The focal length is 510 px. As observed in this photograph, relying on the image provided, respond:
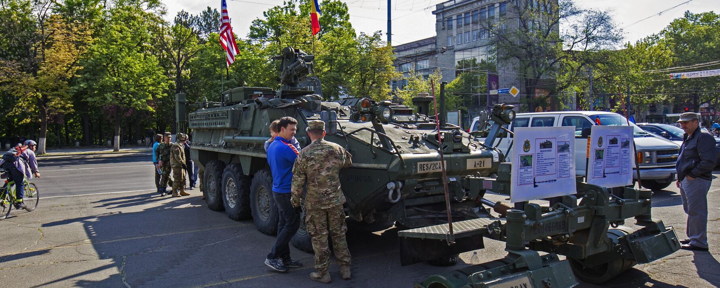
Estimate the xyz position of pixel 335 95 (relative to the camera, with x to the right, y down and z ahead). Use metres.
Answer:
(-1.38, -2.78, 29.24)

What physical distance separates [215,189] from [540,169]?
7.12m

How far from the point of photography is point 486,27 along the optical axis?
134 ft

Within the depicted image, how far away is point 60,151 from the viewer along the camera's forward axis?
34093 millimetres

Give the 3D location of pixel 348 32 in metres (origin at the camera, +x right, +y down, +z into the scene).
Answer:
(-0.79, -7.51, 34.51)

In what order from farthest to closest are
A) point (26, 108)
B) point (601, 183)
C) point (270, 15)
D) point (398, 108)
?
1. point (270, 15)
2. point (26, 108)
3. point (398, 108)
4. point (601, 183)

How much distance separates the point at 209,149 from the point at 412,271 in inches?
232

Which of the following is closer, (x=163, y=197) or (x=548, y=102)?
(x=163, y=197)

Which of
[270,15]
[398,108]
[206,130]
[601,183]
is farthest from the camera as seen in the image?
[270,15]

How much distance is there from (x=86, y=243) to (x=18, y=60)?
105 ft

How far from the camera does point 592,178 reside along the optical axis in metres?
5.15

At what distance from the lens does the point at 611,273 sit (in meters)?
5.25

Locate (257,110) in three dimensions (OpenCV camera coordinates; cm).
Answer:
(-171, -55, 853)

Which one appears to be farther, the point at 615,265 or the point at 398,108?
the point at 398,108

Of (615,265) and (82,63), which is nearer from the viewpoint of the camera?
(615,265)

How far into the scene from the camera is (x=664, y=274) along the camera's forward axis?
565cm

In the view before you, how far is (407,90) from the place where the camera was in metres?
41.3

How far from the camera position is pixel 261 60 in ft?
95.2

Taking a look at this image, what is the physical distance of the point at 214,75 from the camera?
33.1 meters

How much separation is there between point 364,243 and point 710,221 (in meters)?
5.73

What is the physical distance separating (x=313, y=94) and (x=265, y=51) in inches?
856

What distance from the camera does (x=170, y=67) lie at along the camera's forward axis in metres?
40.1

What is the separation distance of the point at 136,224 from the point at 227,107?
2.71 metres
